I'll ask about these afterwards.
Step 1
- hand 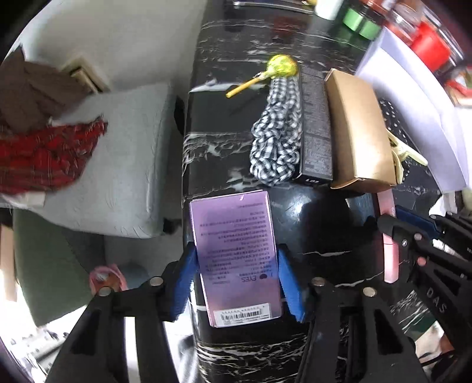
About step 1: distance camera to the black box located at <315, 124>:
11.7 cm.
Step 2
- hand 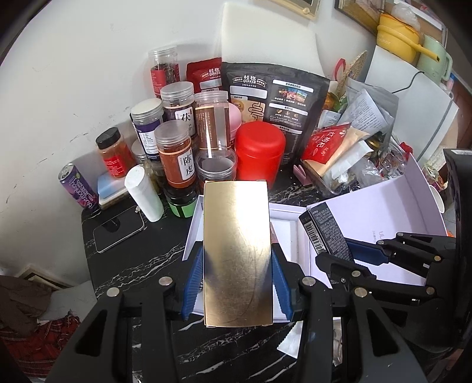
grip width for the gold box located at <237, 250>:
4.2 cm.
